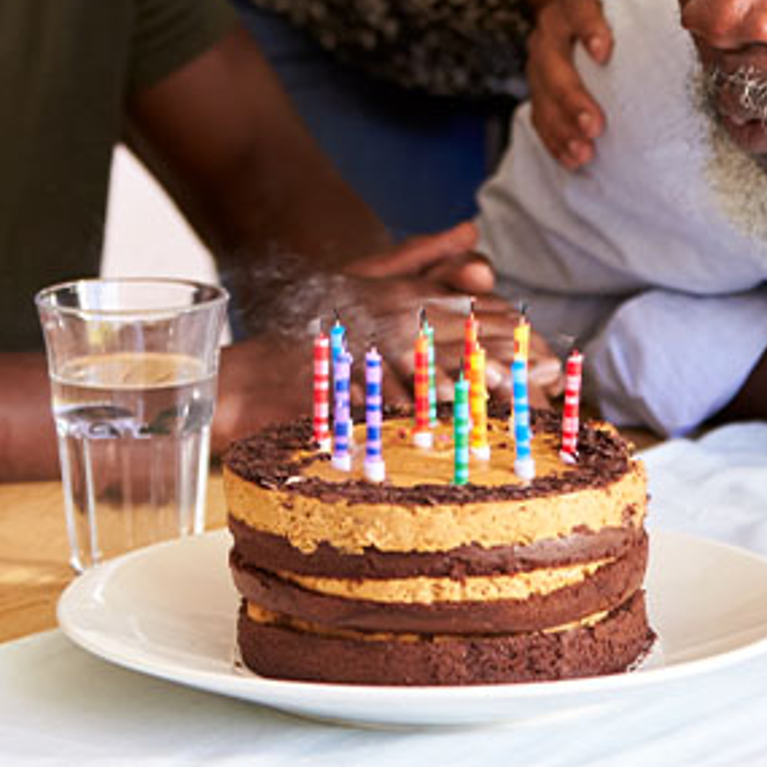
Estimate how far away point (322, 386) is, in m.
2.00
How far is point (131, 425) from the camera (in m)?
2.11
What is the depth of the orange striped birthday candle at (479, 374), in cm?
200.7
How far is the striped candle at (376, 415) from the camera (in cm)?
198.2
